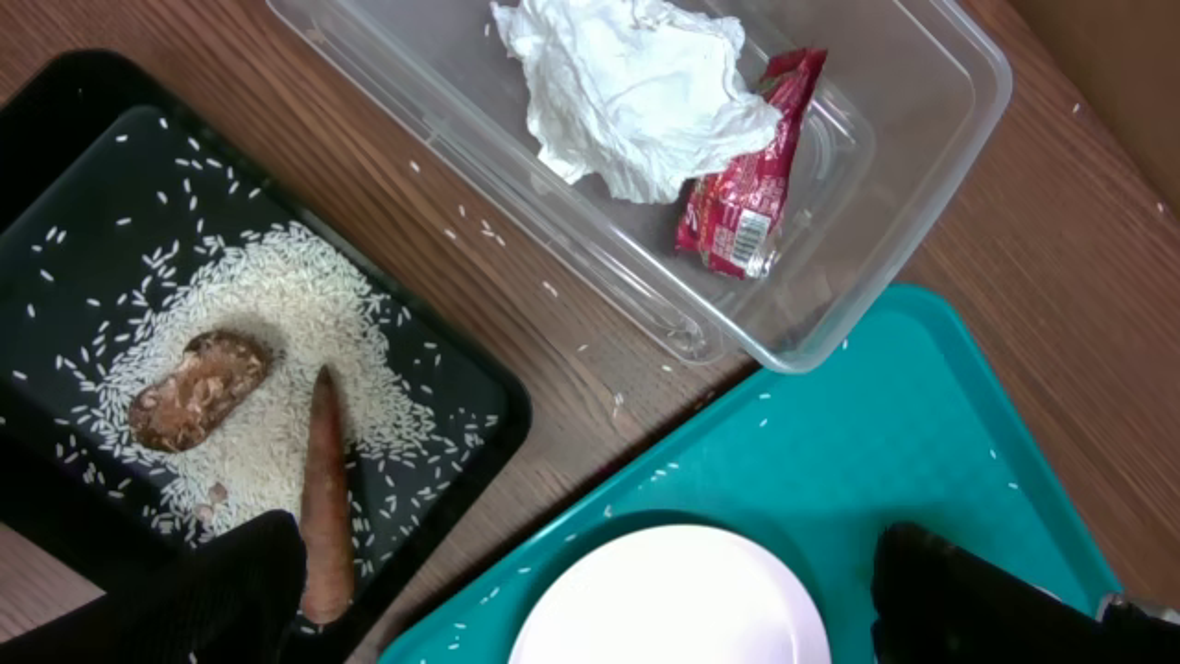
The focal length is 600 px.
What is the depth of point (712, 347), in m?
0.352
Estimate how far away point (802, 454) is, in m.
0.362
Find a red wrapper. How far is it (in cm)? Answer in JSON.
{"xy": [731, 218], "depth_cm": 33.4}
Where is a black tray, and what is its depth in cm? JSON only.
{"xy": [83, 181], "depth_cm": 29.2}
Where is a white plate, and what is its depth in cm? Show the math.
Position in the image: (683, 596)
Opposite edges: (544, 594), (808, 594)
Apparent span = 808 − 544 = 264 px
Actual span ≈ 15.3 cm
Depth = focal length × actual span ÷ apparent span = 600 × 15.3 ÷ 264 = 34.8 cm
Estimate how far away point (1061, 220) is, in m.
0.403
